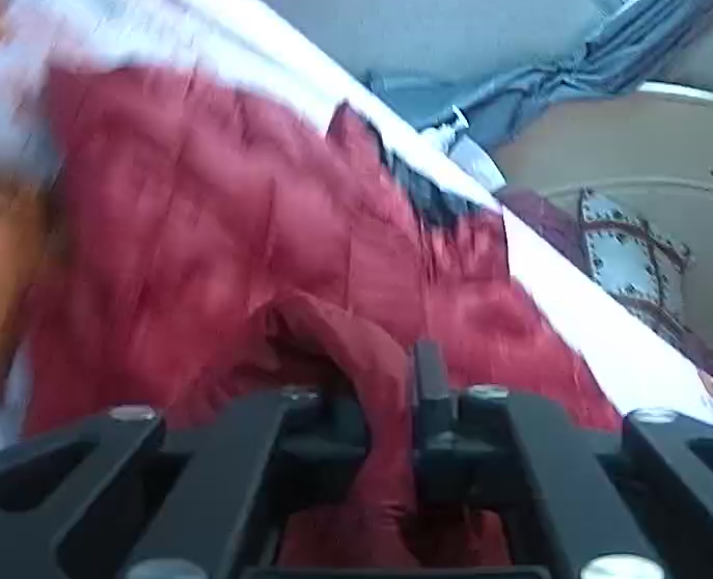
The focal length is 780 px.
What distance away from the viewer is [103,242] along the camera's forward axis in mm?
296

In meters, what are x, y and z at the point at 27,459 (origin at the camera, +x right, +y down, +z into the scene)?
(-0.039, 0.021, 0.086)

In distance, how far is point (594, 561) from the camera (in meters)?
0.067

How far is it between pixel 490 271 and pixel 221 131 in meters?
0.258

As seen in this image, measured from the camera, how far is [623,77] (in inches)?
60.43

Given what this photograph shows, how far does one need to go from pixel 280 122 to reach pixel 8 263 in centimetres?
22.8

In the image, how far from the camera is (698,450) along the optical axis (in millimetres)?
89

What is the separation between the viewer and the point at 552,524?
0.246ft

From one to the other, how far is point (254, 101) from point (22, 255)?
0.218 metres

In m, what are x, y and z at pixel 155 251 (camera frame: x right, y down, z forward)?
(-0.082, -0.014, 0.308)

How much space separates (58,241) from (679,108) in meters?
1.626

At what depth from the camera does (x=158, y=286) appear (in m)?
0.298

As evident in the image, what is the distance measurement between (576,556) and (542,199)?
176.9 centimetres

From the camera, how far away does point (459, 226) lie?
60.1cm

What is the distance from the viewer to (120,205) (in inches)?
12.23

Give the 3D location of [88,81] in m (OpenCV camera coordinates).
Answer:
(-0.134, -0.100, 0.361)

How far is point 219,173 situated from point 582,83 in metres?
1.369

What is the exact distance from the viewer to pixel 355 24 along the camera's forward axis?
1556 millimetres
